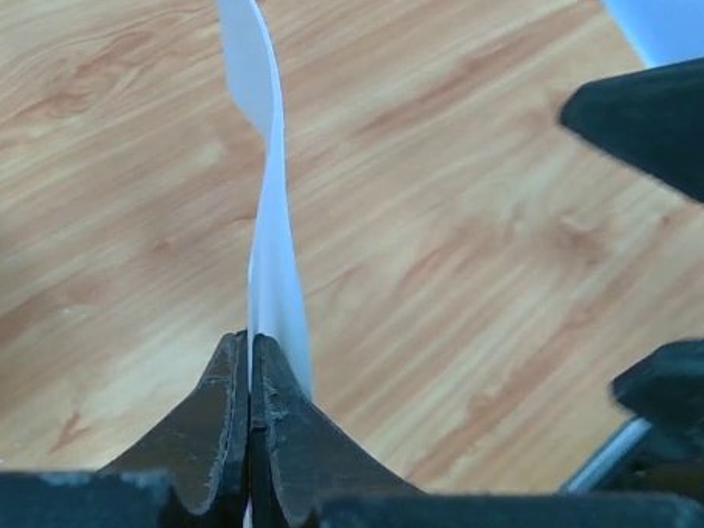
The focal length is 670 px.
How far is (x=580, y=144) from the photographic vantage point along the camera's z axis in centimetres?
51.4

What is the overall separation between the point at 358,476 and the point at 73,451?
296 mm

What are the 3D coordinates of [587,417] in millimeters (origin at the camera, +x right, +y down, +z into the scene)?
(151, 100, 460)

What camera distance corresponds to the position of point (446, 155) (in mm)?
463

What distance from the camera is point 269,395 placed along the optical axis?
10.4cm

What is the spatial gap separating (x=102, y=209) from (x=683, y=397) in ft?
1.04

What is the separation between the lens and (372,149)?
17.35 inches

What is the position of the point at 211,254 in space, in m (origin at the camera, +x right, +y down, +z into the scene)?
(-0.082, -0.005, 0.379)

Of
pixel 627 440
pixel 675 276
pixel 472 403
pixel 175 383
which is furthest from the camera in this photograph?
pixel 675 276

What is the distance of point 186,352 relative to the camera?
36.1 cm

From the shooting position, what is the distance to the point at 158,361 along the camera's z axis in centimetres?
35.3

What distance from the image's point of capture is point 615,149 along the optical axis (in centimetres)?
19.0

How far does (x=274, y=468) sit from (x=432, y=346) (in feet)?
1.16

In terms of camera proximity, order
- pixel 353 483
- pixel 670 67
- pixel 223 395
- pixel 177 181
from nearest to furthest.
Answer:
1. pixel 353 483
2. pixel 223 395
3. pixel 670 67
4. pixel 177 181

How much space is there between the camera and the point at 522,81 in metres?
0.51

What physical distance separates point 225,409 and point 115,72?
0.34 m

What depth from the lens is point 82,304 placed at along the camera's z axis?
34.3 centimetres

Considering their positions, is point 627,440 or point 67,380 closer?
point 67,380

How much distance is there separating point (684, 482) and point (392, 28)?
0.33m

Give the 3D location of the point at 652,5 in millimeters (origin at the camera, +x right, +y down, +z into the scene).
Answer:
(249, -217, 603)

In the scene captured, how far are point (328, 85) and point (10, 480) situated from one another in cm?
42.6

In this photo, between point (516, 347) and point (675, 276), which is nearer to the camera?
point (516, 347)

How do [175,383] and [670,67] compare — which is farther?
[175,383]
